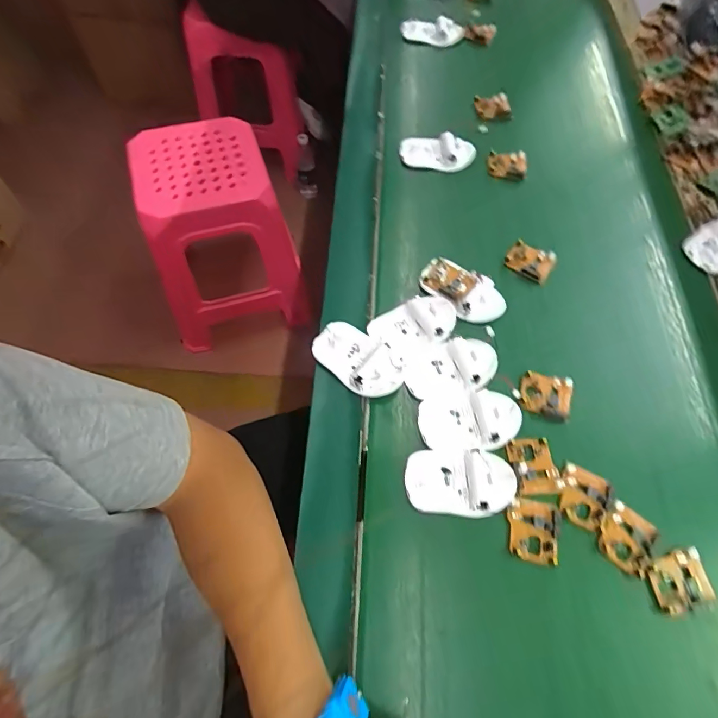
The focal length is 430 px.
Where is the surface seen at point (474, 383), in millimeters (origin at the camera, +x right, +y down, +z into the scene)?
(116, 25, 438)

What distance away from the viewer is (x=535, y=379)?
0.448m

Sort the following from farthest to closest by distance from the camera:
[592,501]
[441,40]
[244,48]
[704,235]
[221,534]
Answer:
[244,48] → [441,40] → [704,235] → [592,501] → [221,534]

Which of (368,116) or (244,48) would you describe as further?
(244,48)

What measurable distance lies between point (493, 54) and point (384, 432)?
28.21 inches

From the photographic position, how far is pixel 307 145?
150.3 centimetres

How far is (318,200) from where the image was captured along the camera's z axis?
1.616m

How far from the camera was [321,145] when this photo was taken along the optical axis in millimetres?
1555

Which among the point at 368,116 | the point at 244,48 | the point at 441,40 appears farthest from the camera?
the point at 244,48

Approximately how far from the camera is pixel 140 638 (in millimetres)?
417

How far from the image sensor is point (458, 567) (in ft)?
1.324

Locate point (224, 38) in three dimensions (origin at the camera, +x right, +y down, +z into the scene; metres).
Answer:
(-0.414, -0.982, 1.332)

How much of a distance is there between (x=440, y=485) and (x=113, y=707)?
353mm

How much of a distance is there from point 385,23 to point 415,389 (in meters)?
0.742

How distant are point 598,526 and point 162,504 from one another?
371 mm

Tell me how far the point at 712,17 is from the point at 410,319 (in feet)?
2.472

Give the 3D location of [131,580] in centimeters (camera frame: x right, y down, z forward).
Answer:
(-22.0, 21.5, 42.0)

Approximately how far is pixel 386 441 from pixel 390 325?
0.125m

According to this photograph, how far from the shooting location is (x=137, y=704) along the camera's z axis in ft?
1.305

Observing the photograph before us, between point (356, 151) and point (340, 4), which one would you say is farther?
point (340, 4)

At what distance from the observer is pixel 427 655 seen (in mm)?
356

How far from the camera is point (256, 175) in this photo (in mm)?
973

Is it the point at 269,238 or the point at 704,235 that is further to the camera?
the point at 269,238
